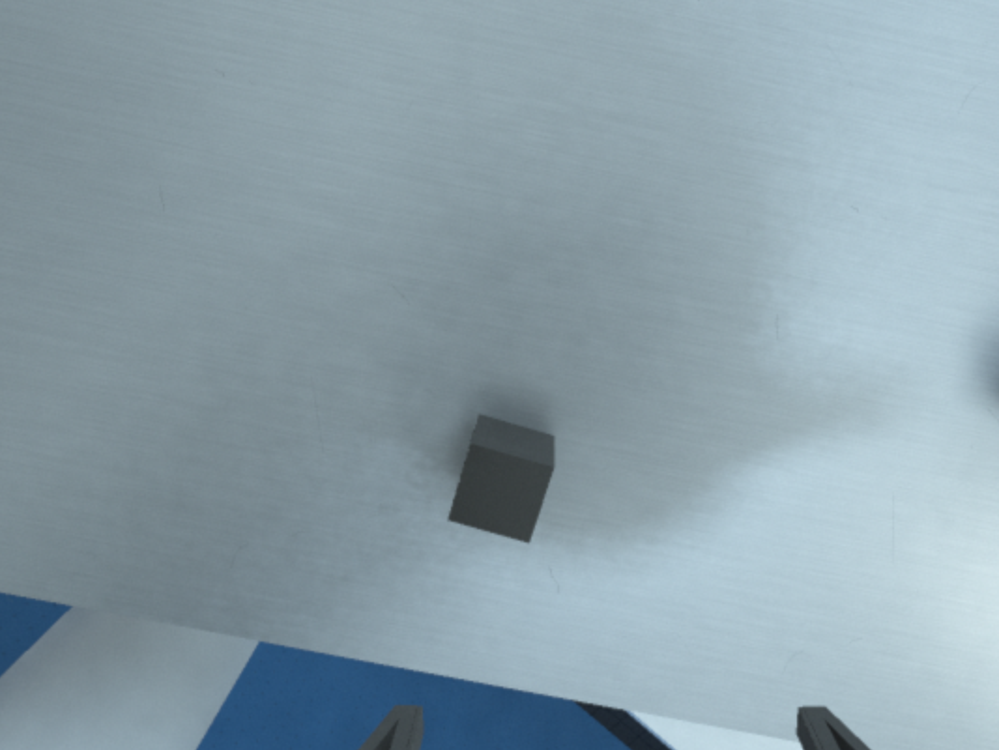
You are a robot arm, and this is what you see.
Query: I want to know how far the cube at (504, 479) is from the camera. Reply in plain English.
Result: The cube at (504, 479) appears at a camera distance of 8.2 inches.
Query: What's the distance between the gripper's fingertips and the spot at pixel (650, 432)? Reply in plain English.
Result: The distance separating the spot at pixel (650, 432) from the fingertips is 3.7 inches.
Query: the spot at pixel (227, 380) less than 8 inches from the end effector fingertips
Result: yes
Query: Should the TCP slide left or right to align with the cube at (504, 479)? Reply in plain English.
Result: With the gripper as reference, the cube at (504, 479) sits to the left.
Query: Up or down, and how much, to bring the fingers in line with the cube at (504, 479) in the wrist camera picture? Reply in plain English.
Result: In tool coordinates, the vertical delta from the gripper's pointing axis to the cube at (504, 479) is 0.7 inches up.
